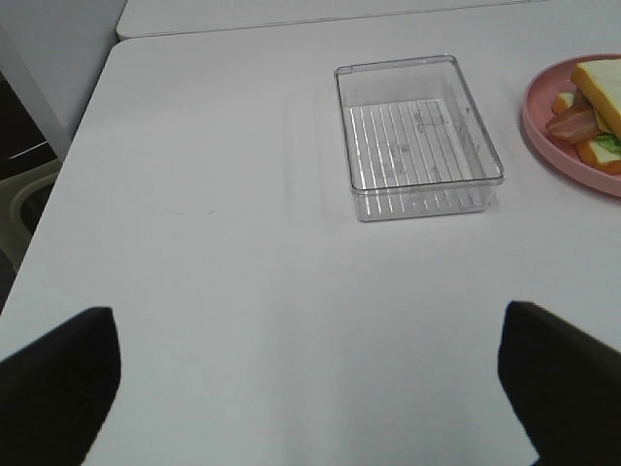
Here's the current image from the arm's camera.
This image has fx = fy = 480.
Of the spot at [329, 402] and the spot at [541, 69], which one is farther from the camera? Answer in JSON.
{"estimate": "spot at [541, 69]"}

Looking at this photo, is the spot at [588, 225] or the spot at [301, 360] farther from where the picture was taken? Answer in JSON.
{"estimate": "spot at [588, 225]"}

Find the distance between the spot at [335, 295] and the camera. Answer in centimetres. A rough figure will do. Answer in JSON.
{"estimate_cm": 40}

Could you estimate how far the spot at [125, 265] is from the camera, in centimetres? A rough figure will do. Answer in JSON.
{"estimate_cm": 44}

